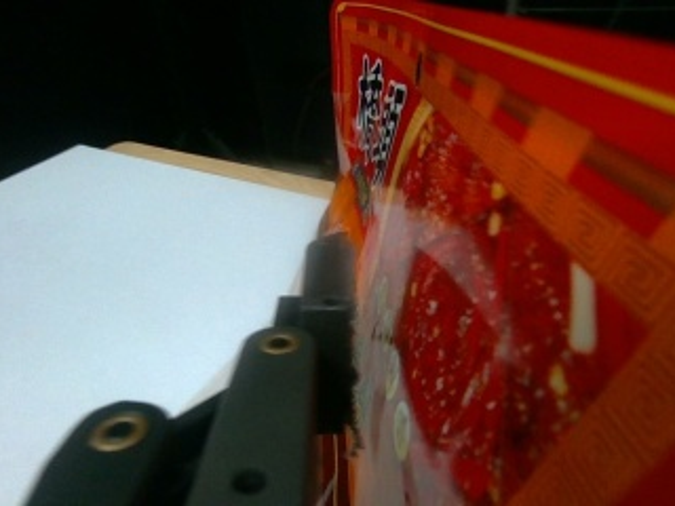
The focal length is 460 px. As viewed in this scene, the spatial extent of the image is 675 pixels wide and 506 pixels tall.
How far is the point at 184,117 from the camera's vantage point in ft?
5.50

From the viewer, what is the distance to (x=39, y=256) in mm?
479

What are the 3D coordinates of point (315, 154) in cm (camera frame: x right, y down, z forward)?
(-8.8, -38.4, 179.6)

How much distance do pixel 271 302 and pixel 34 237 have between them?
1.061 ft

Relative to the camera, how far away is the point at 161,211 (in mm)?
532

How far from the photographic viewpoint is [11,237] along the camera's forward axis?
51.8cm

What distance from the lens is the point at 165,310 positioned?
389mm

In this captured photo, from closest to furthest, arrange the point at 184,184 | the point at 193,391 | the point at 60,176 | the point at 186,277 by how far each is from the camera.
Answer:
the point at 193,391 < the point at 186,277 < the point at 184,184 < the point at 60,176

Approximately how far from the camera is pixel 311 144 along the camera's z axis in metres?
1.77

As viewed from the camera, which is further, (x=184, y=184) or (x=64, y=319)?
(x=184, y=184)

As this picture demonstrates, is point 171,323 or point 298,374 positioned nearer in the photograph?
point 298,374

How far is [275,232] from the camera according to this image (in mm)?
473

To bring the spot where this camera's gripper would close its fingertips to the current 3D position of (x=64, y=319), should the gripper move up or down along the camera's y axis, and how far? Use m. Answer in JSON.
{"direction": "down", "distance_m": 0.052}

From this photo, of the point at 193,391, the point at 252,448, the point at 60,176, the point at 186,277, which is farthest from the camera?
the point at 60,176

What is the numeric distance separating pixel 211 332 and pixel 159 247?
0.503 feet

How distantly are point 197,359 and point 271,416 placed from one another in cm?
30.2

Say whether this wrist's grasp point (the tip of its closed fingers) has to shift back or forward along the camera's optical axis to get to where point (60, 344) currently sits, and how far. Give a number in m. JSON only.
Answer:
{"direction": "forward", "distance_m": 0.256}

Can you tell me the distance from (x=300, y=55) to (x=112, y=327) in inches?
57.32

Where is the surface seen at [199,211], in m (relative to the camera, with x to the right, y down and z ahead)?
(-0.159, -0.047, 0.523)

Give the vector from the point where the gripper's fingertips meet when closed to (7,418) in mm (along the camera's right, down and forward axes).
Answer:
(-238, 110, 200)

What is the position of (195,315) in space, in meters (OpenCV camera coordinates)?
(-0.120, 0.052, 0.381)

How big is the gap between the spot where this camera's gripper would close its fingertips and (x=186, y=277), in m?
0.34

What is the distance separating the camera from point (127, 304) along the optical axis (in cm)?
40.1

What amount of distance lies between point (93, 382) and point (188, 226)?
0.21 metres

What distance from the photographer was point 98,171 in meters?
0.65

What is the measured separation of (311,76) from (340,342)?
170.6 centimetres

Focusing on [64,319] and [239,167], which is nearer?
[64,319]
